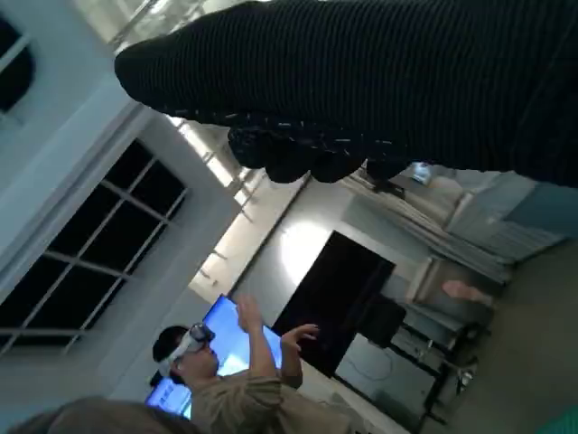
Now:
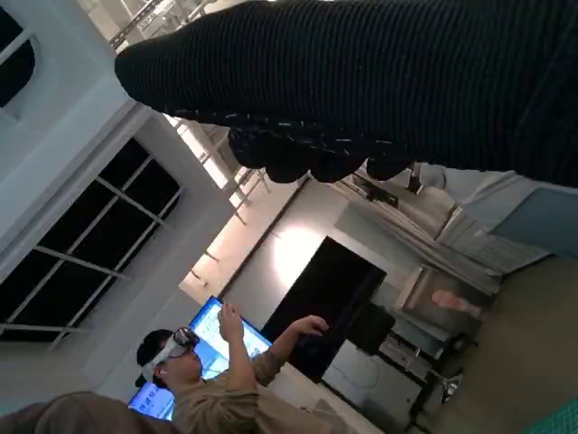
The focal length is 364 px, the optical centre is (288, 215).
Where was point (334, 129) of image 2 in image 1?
on the gripper
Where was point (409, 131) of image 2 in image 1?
on the gripper
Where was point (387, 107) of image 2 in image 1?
on the gripper
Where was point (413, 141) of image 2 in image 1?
on the gripper
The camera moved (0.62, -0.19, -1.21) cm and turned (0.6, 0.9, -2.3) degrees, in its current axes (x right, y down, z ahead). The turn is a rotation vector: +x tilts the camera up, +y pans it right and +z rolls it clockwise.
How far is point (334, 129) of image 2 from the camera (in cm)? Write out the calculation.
Same point in image 1: it moves with the camera, so can't triangulate
Depth by eye ≈ 6.9 cm
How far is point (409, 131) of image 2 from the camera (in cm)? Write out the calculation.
Same point in image 1: it moves with the camera, so can't triangulate
Depth by eye ≈ 6.3 cm
